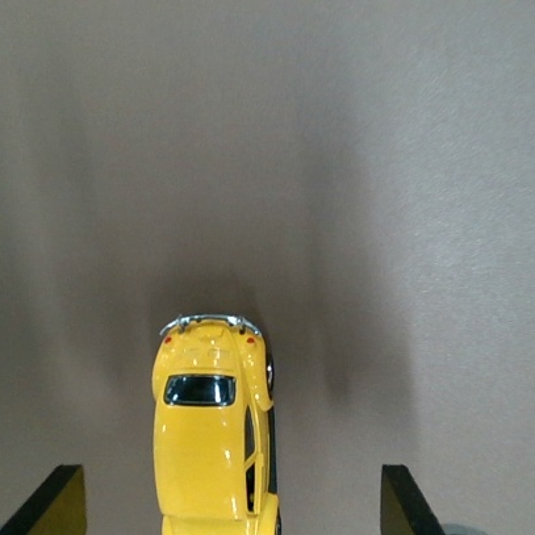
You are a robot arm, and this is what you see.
fingertips to the car at <212, 450> ... 9 millimetres left, then 1 millimetre up, then 18 millimetres forward
